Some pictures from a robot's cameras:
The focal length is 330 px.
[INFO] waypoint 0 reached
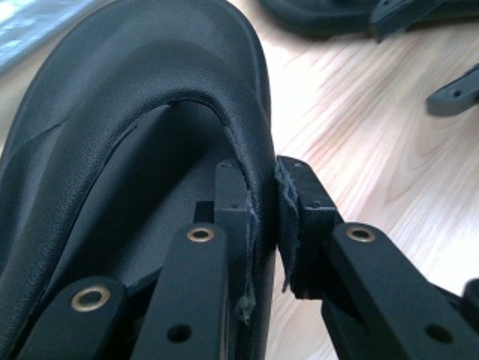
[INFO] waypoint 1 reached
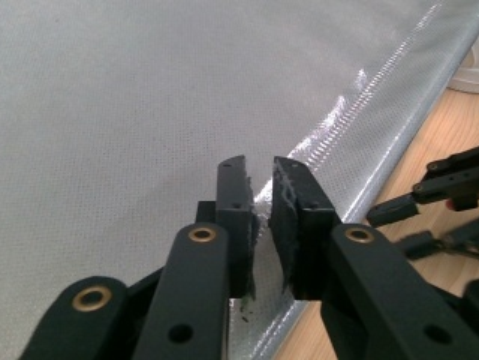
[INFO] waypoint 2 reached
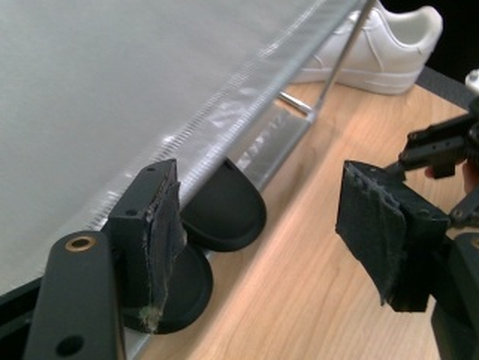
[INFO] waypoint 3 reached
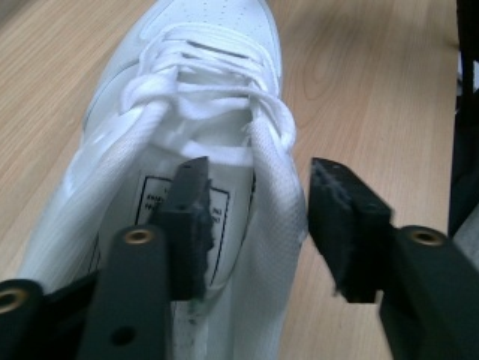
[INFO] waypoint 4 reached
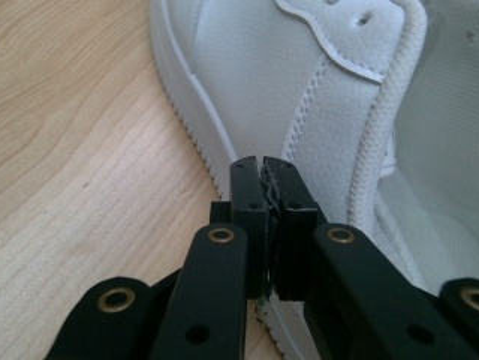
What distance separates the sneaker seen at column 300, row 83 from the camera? 10.1 centimeters.
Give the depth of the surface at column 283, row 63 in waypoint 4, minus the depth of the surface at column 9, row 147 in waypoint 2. -3.4 centimeters.
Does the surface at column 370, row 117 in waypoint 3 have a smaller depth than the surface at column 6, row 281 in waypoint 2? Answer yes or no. No.
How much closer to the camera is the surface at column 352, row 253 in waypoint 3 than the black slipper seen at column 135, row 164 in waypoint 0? 6.8 centimeters.
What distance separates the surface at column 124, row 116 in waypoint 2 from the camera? 17.5 centimeters.
